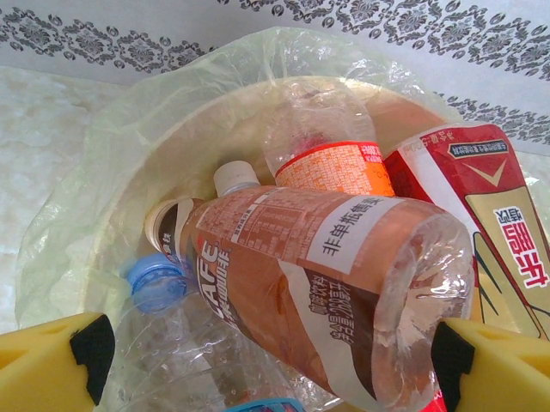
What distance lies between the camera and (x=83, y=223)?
0.149 m

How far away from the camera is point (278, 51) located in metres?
0.188

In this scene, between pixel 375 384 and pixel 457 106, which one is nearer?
pixel 375 384

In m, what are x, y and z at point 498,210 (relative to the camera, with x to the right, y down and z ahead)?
(0.108, 0.001, 0.159)

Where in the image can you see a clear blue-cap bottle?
[159,287]

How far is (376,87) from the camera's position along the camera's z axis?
0.209 m

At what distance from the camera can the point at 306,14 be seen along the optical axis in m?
0.370

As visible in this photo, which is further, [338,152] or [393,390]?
[338,152]

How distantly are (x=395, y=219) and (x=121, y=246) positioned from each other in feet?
0.403

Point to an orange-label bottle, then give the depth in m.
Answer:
[330,158], 0.167 m

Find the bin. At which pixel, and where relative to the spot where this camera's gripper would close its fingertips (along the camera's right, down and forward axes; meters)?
(177, 158), offset (-0.049, -0.061, 0.083)

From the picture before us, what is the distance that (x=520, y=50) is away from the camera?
41.6 cm

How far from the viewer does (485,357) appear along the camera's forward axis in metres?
0.072

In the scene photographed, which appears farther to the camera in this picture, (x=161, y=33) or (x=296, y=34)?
(x=161, y=33)

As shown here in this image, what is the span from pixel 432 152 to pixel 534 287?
3.00 inches

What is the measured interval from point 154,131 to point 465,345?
145mm

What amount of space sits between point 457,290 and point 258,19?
373 mm

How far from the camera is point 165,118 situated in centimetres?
16.1

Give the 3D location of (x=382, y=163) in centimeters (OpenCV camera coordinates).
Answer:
(6.0, -2.4, 17.8)

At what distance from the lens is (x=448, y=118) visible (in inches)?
8.44
